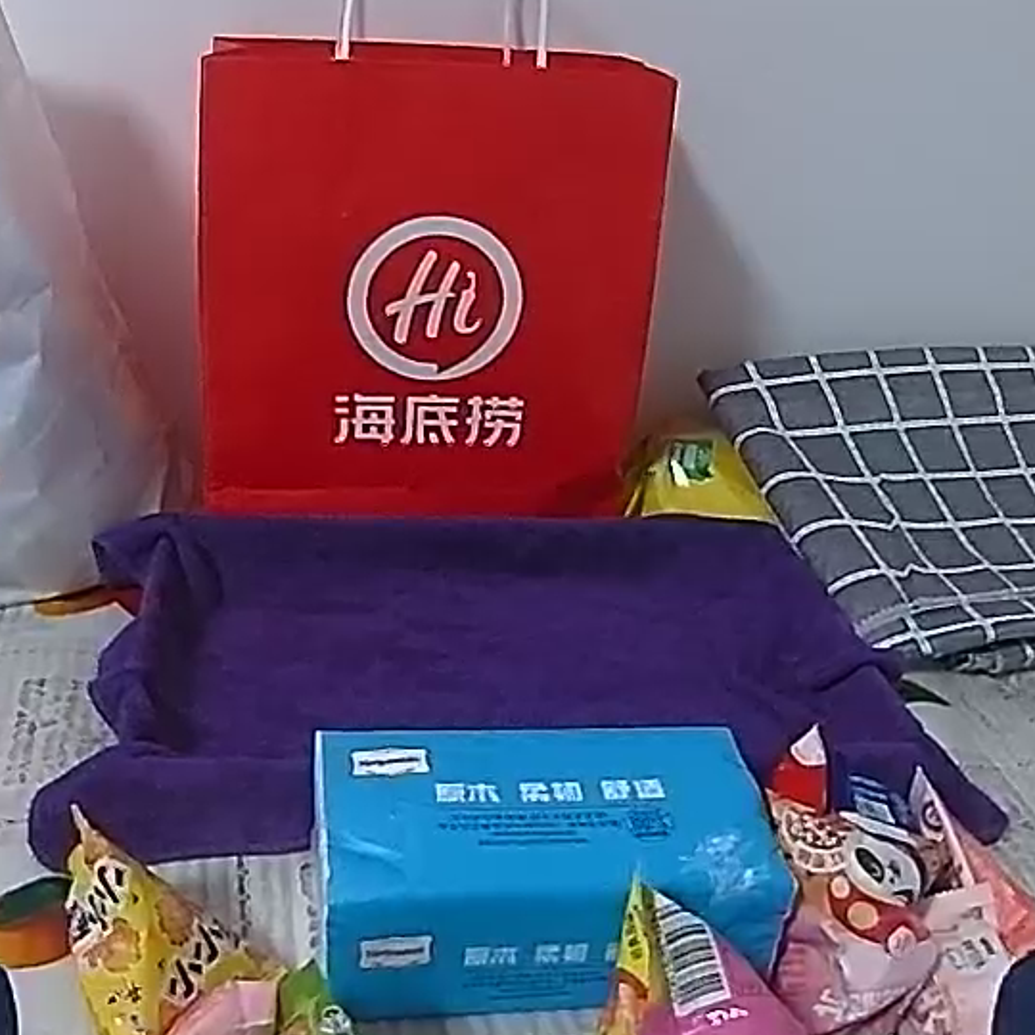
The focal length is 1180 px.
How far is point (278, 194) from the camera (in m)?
0.510
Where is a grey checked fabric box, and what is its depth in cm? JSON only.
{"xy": [989, 501], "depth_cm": 67.3}
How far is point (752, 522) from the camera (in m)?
0.636
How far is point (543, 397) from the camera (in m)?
0.590
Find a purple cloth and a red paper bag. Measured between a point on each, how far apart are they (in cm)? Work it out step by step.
Purple cloth: pixel (276, 629), depth ≈ 56.5 cm
Red paper bag: pixel (426, 232), depth ≈ 53.2 cm
Difference in the image plane ≈ 20.0 cm
Depth difference = 56.5 - 53.2 = 3.3 cm
Total distance = sqrt(difference in the image plane^2 + depth difference^2) = sqrt(20.0^2 + 3.3^2) = 20.3 cm
